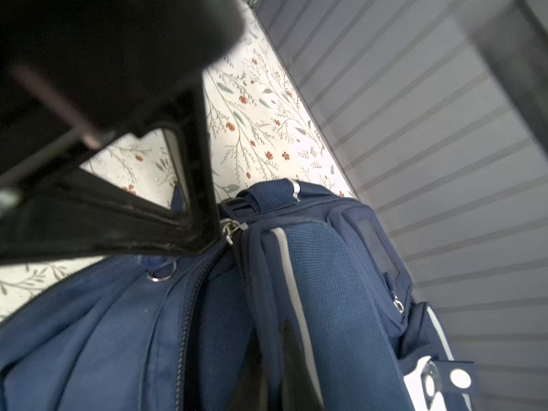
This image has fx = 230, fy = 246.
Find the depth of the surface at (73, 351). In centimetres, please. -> 12.4
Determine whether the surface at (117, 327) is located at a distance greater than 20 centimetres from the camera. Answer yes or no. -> no
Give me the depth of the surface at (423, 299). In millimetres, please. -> 501
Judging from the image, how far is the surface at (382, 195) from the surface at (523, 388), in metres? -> 0.402
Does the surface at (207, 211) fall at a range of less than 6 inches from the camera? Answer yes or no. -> yes
